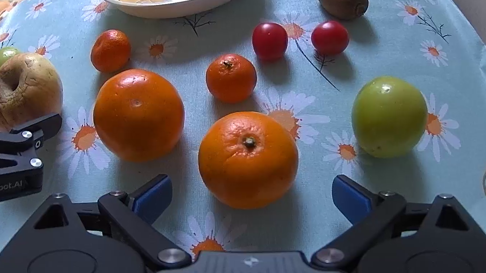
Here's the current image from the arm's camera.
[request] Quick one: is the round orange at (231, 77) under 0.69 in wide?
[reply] No.
